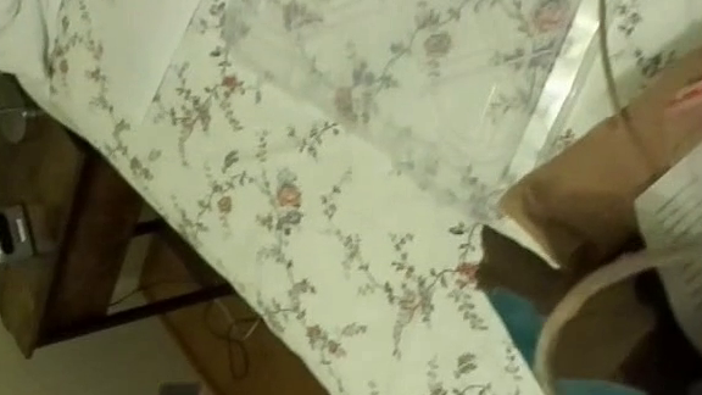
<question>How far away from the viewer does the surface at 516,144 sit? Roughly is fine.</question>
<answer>That's 72 centimeters.</answer>
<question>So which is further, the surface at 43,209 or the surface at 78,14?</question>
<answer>The surface at 43,209 is the more distant one.</answer>
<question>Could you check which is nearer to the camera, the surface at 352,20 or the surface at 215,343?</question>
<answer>Looks like the surface at 352,20.</answer>
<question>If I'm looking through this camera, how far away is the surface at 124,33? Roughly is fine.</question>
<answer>Estimated at 105 centimeters.</answer>
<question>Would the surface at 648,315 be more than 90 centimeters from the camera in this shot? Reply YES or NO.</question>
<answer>NO</answer>
